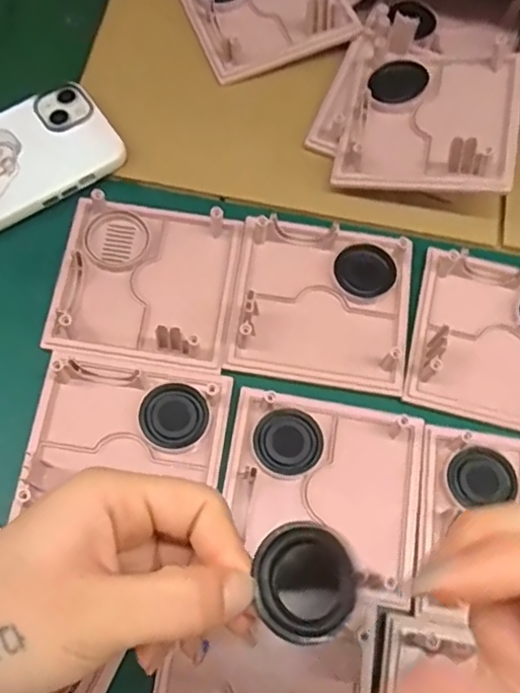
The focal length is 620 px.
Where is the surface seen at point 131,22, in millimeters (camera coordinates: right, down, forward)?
(-96, -237, 481)

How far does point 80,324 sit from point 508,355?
0.260 m

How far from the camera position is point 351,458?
0.348 metres

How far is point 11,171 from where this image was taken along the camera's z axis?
15.94 inches

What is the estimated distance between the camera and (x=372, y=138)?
42.5 cm

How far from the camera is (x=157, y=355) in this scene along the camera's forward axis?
1.210 ft

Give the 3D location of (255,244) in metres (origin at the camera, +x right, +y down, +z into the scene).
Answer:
(-0.003, -0.064, 0.407)

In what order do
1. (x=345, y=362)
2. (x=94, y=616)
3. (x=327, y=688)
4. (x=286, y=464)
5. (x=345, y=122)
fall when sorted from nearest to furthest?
(x=94, y=616) → (x=327, y=688) → (x=286, y=464) → (x=345, y=362) → (x=345, y=122)

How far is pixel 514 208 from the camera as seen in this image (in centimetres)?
43.5

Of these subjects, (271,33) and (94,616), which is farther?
(271,33)

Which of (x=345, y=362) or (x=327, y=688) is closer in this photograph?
(x=327, y=688)

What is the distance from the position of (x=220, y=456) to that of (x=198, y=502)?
0.461ft

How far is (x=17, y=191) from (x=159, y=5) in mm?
196

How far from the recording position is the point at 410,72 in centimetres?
44.1

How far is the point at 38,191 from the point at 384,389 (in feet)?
0.821

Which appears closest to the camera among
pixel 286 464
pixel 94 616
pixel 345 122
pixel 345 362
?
pixel 94 616

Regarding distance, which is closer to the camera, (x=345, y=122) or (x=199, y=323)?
(x=199, y=323)

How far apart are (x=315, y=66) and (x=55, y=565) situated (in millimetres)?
408

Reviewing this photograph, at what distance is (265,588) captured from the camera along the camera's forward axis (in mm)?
191

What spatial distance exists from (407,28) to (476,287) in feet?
0.611

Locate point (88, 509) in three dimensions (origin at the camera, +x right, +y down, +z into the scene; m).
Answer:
(-0.055, 0.052, 0.191)

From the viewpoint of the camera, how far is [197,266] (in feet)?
1.306

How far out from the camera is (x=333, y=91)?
45.6 cm
